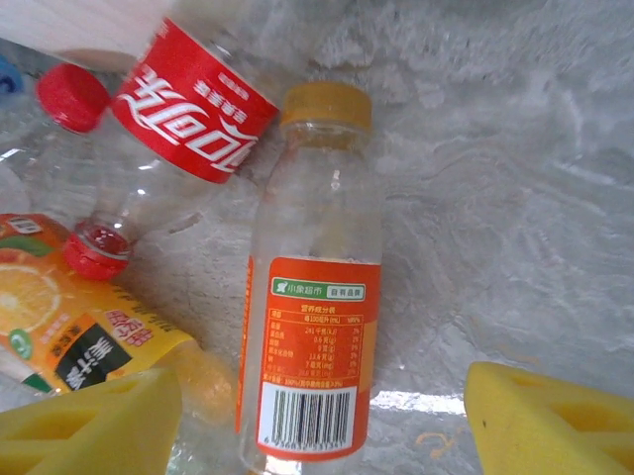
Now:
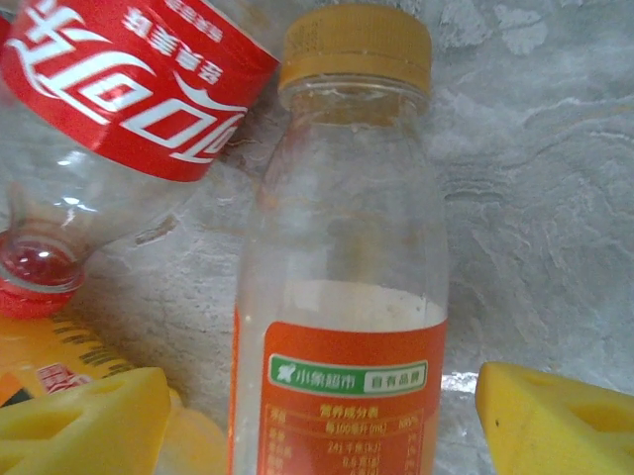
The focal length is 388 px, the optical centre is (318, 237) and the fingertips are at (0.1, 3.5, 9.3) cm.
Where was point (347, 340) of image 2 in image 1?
[318, 266]
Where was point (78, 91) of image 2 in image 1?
[163, 125]
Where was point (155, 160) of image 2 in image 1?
[201, 168]
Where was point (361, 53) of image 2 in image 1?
[329, 109]
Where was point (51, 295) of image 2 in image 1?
[115, 261]
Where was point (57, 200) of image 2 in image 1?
[132, 193]
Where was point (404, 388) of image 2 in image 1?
[351, 298]
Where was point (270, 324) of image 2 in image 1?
[274, 259]
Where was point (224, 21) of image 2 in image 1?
[250, 88]
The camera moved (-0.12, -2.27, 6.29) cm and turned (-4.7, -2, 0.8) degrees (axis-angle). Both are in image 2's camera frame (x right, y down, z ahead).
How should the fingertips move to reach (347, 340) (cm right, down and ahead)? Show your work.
Same point in image 1: (318, 266)
Lens distortion: small
With the camera's turn undone = (318, 266) rotated by (4.7, 2, -0.8) degrees = (332, 234)
Shift in y = 234 - 340 = -106 px
Pixels from centre = 234 - 237 = -3 px
Depth = (focal length * move down - pixels from centre * move ahead) / shift = (388 * (-2.27) - (-3) * 6.29) / (-106) = (-880.76 - (-18.87)) / (-106) = -861.89 / (-106) = 8.1 cm
Right of the camera = (x - centre x) * depth / focal length = (347 - 318) * 8.1 / 388 = 0.6 cm
Down from the camera = (y - centre y) * depth / focal length = (340 - 237) * 8.1 / 388 = 2.2 cm
Offset = (right, down, depth) - fingertips = (0.6, 2.2, 8.1) - (0.1, 3.5, 9.3) = (0.5, -1.3, -1.2) cm
Between the fingers? maybe
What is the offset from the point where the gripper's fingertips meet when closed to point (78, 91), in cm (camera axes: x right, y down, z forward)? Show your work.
Same point in image 1: (163, 125)
Lens distortion: small
With the camera's turn undone = (163, 125) rotated by (4.7, 2, -0.8) degrees = (173, 94)
Shift in x = 173 - 78 = 95 px
Pixels from centre = 173 - 318 = -145 px
Depth = (focal length * move right - pixels from centre * move ahead) / shift = (388 * (-0.12) - (-145) * 6.29) / 95 = (-46.56 - (-912.05)) / 95 = 865.49 / 95 = 9.1 cm
Right of the camera = (x - centre x) * depth / focal length = (78 - 318) * 9.1 / 388 = -5.6 cm
Down from the camera = (y - centre y) * depth / focal length = (91 - 237) * 9.1 / 388 = -3.4 cm
Offset = (right, down, depth) - fingertips = (-5.6, -3.4, 9.1) - (0.1, 3.5, 9.3) = (-5.7, -6.9, -0.2) cm
Between the fingers? no
